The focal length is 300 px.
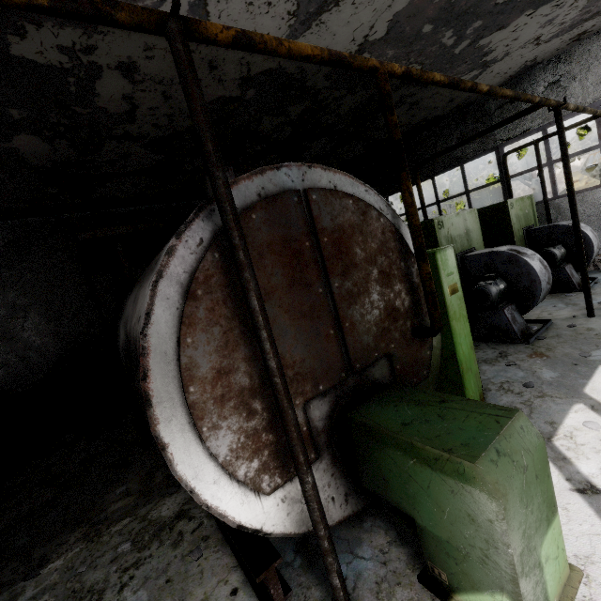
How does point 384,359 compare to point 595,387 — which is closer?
point 384,359

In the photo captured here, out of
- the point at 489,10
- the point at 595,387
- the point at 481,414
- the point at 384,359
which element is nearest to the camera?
the point at 481,414

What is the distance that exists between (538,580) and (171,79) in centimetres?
835

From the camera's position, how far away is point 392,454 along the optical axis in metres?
2.40

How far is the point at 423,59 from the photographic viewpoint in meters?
7.57

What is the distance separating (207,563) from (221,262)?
320cm

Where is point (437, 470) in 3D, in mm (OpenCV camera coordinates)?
(940, 1172, 2066)

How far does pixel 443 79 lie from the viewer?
3678mm

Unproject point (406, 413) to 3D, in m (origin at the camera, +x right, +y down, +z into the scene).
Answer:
(0.90, 0.96, 2.56)

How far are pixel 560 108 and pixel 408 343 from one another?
6297mm

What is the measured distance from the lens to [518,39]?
7.88 meters

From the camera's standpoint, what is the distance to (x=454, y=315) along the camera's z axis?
4.32 metres

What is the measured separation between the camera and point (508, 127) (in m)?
10.8

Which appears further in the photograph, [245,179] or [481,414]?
[245,179]

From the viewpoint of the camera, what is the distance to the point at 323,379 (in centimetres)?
292

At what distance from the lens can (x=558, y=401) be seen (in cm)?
418

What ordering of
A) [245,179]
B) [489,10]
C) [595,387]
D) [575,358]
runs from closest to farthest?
1. [245,179]
2. [595,387]
3. [575,358]
4. [489,10]

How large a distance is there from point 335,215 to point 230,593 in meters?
3.77

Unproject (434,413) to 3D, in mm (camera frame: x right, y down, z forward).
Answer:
(1091, 922, 2449)

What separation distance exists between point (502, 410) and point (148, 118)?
27.8 feet

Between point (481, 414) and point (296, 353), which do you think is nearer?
point (481, 414)

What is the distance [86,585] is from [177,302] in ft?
11.8

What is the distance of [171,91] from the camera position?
6.21 m
